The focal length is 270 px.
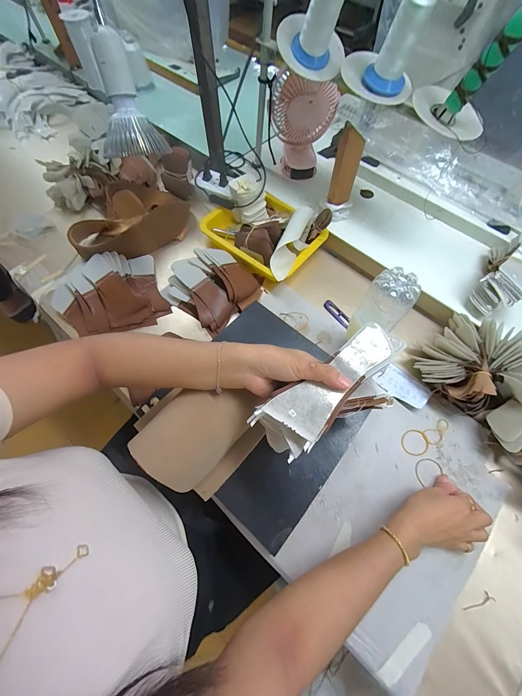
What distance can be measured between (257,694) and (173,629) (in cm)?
10.3

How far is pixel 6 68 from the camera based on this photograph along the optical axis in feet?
2.83

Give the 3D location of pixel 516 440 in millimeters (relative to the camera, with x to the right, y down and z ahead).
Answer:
(383, 139, 408)

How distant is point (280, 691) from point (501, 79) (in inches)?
38.24

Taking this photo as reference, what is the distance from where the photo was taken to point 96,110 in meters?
0.66

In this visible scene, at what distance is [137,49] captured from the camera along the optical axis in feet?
2.71

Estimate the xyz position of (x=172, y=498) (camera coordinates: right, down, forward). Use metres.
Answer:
(-0.140, 0.237, 0.428)

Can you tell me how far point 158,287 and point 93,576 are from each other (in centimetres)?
50.8

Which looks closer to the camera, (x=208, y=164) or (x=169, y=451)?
(x=169, y=451)

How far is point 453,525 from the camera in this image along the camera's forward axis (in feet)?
1.19

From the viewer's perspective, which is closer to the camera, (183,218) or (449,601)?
(449,601)

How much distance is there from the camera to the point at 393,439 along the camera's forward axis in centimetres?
46.5

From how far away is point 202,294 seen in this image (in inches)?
21.69

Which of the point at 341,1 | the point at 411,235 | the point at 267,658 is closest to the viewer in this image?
the point at 267,658

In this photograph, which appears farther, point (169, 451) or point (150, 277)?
point (150, 277)

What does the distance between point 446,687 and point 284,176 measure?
95.4 centimetres

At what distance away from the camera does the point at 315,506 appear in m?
0.42

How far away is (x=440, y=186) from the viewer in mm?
637

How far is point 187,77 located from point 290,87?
0.58 metres

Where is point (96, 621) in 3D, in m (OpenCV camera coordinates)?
(-0.110, 0.183, 0.182)

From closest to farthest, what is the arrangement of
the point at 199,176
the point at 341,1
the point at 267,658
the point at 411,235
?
the point at 267,658 → the point at 341,1 → the point at 411,235 → the point at 199,176

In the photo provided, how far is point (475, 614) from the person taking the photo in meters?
0.37

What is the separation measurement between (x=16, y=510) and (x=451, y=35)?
3.124 feet
